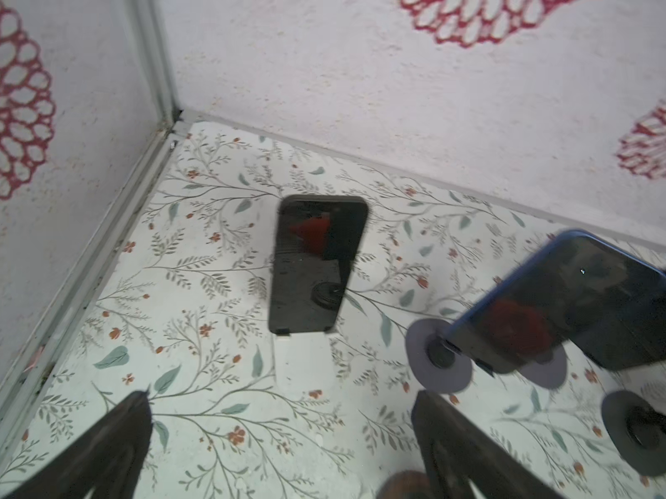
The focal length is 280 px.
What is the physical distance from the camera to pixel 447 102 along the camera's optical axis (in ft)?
1.30

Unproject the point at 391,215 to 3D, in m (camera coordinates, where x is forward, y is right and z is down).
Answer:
(0.432, 0.081, -0.048)

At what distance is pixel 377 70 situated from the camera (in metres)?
0.37

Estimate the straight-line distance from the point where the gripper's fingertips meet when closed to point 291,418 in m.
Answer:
0.22

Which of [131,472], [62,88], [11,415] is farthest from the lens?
[62,88]

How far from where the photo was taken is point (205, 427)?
261 mm

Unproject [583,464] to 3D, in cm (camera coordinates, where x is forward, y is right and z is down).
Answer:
(34.7, 26.3, 21.5)

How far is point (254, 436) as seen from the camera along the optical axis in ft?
0.89

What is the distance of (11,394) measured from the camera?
0.790 feet

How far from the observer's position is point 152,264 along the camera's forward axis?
312mm

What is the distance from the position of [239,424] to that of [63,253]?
0.29 meters

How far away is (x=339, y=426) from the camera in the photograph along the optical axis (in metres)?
0.29

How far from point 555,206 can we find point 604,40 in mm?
259

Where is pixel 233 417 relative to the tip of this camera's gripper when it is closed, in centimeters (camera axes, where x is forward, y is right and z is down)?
(17.7, -8.6, 11.0)

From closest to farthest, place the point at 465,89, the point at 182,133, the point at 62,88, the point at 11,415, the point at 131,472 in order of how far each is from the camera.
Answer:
the point at 131,472 → the point at 11,415 → the point at 62,88 → the point at 465,89 → the point at 182,133

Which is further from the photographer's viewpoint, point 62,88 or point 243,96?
point 243,96

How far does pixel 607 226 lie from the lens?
1.780 ft

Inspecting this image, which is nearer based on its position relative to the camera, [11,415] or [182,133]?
[11,415]

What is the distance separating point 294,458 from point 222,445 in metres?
0.07

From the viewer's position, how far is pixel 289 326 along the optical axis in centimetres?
27.3

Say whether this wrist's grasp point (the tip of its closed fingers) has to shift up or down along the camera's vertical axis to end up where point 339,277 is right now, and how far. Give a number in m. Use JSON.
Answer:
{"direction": "up", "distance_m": 0.026}

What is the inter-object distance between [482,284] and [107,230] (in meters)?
0.52

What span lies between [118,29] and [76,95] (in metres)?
0.10

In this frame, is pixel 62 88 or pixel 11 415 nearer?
pixel 11 415

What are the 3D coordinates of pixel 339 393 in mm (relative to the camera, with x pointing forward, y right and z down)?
(309, 5, 147)

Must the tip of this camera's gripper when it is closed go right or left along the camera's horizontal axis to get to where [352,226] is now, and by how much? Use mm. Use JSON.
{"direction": "right", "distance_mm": 28}

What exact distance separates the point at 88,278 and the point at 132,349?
0.12 meters
